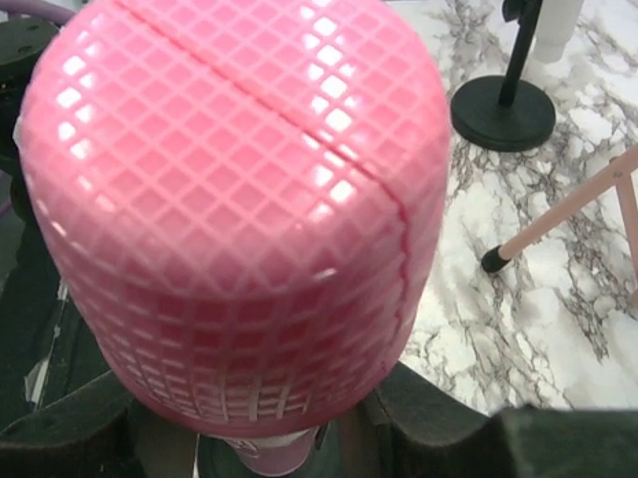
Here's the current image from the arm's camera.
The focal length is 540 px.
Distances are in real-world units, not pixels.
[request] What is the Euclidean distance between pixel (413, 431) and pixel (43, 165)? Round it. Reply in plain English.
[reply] The straight-line distance between pixel (413, 431) and pixel (43, 165) is 2 inches.
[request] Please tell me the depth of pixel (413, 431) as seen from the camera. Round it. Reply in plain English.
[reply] As far as I can tell, pixel (413, 431) is 3 inches from the camera.
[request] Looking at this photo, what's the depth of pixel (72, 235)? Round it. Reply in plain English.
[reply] From the viewpoint of this photo, pixel (72, 235) is 2 inches away.
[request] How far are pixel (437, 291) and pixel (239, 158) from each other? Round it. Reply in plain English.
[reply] As the crow flies, pixel (437, 291) to pixel (239, 158) is 18 inches.
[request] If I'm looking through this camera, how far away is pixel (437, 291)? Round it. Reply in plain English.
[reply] The z-distance from the camera to pixel (437, 291) is 19 inches.
